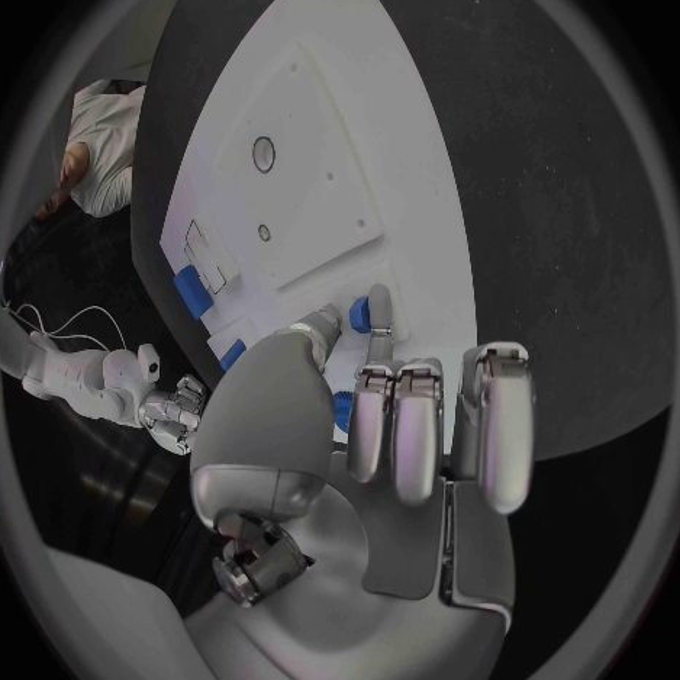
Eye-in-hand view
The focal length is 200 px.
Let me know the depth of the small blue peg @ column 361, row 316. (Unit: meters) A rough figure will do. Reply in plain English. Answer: From the lens, the small blue peg @ column 361, row 316 is about 0.13 m away.
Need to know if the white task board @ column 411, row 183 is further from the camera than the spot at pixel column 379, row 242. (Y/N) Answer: N
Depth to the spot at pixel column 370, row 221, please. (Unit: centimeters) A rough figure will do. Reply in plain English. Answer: Along the camera's viewing axis, the spot at pixel column 370, row 221 is 11 cm out.
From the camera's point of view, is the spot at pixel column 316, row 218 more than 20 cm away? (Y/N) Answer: N
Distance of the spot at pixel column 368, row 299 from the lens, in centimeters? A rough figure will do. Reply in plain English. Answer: From the viewpoint of this photo, the spot at pixel column 368, row 299 is 14 cm away.
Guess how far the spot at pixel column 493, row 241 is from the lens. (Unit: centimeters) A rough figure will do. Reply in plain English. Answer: The camera is separated from the spot at pixel column 493, row 241 by 10 cm.
